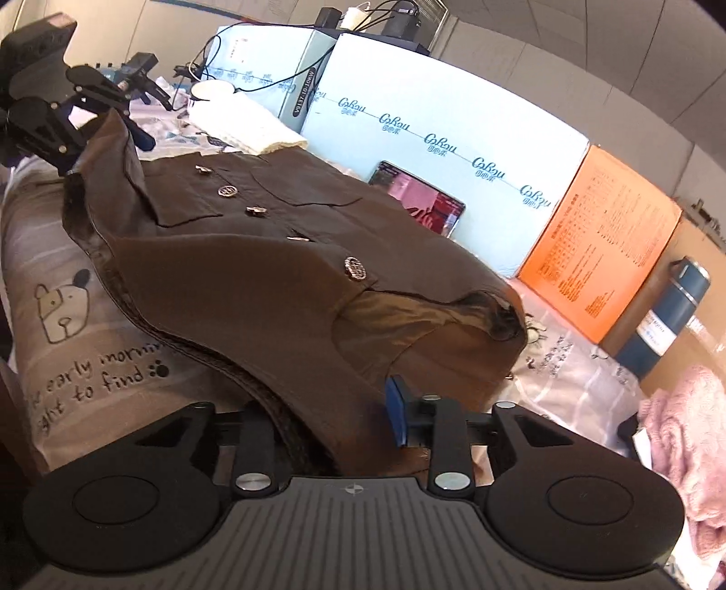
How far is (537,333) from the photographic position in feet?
1.072

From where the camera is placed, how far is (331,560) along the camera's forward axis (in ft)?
0.126

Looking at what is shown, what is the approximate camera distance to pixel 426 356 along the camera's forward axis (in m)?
0.209

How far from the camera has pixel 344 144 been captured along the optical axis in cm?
55.5

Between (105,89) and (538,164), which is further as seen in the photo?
(538,164)

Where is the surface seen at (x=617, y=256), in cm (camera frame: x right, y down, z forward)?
(42.2, -7.2, 41.1)

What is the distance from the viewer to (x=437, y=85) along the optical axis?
1.467 ft

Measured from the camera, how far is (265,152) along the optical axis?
0.482m

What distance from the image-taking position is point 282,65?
1.924 ft

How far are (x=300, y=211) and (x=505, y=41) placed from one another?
4.335 metres

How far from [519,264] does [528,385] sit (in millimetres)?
293

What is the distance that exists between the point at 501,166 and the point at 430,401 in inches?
18.71

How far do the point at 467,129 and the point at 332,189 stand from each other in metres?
0.243

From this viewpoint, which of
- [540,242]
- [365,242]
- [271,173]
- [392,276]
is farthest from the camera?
[540,242]

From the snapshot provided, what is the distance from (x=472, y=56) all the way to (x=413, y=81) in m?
3.969

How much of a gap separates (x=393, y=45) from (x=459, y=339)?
56.0cm

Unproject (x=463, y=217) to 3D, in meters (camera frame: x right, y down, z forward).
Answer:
(0.177, -0.134, 0.507)

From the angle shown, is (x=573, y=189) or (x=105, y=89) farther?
(x=573, y=189)

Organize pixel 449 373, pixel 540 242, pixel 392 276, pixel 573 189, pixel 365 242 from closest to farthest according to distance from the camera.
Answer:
pixel 449 373 < pixel 392 276 < pixel 365 242 < pixel 573 189 < pixel 540 242

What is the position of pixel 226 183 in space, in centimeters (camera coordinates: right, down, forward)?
(-12.7, -12.0, 31.4)

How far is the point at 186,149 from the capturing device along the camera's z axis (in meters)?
0.416

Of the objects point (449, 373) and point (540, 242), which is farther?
point (540, 242)

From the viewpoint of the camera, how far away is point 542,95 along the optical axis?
284.7 cm
